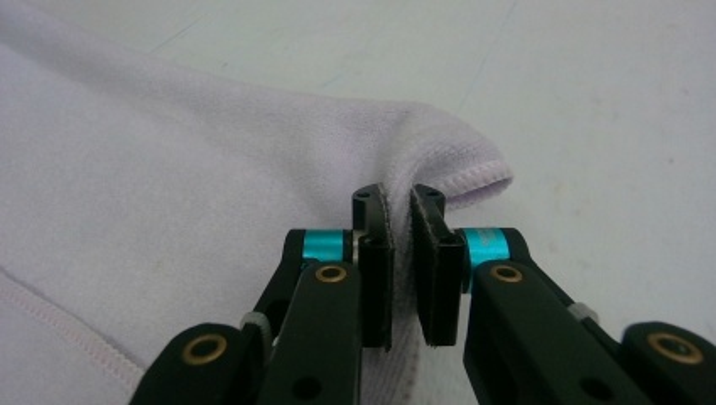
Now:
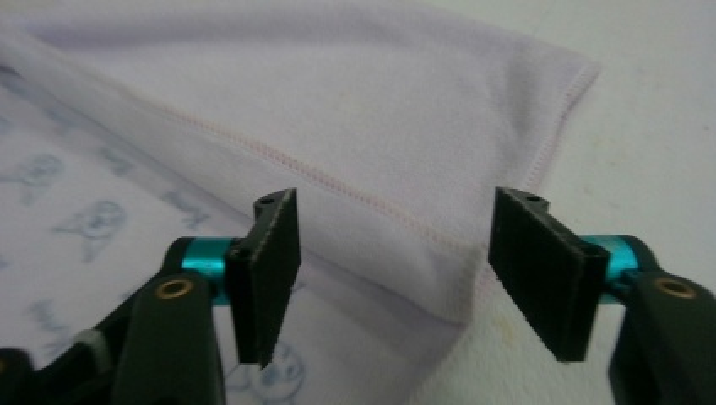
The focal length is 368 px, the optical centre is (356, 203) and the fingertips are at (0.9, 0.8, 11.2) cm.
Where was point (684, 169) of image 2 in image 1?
[654, 211]
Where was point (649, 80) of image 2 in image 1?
[606, 109]
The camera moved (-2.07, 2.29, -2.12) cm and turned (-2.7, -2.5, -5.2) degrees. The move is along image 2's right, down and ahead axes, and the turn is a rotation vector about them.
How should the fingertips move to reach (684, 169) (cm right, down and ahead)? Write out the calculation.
Same point in image 1: (654, 211)
Lens distortion: small
Corrected for the turn = (654, 211) rotated by (2.7, 2.5, 5.2) degrees = (680, 222)
Parallax in y = 222 - 169 = 53 px
Pixels from centre = 222 - 203 = 19 px
Depth = (focal length · move down - pixels from centre · move ahead) / parallax = (368 · 2.29 - 19 · (-2.12)) / 53 = (842.72 - (-40.28)) / 53 = 883 / 53 = 16.7 cm
Right of the camera ≈ 15.1 cm
Down from the camera ≈ -1.6 cm
Offset = (right, down, depth) - fingertips = (15.1, -1.6, 16.7) - (0.9, 0.8, 11.2) = (14.2, -2.4, 5.5) cm
Between the fingers? no
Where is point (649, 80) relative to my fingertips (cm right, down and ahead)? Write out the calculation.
Same point in image 1: (606, 109)
Lens distortion: small
Corrected for the turn = (606, 109) rotated by (2.7, 2.5, 5.2) degrees = (642, 112)
Parallax in y = 112 - 80 = 32 px
Pixels from centre = 112 - 203 = -91 px
Depth = (focal length · move down - pixels from centre · move ahead) / parallax = (368 · 2.29 - (-91) · (-2.12)) / 32 = (842.72 - 192.92) / 32 = 649.8 / 32 = 20.3 cm
Right of the camera ≈ 16.3 cm
Down from the camera ≈ -6.9 cm
Offset = (right, down, depth) - fingertips = (16.3, -6.9, 20.3) - (0.9, 0.8, 11.2) = (15.4, -7.7, 9.1) cm
Between the fingers? no
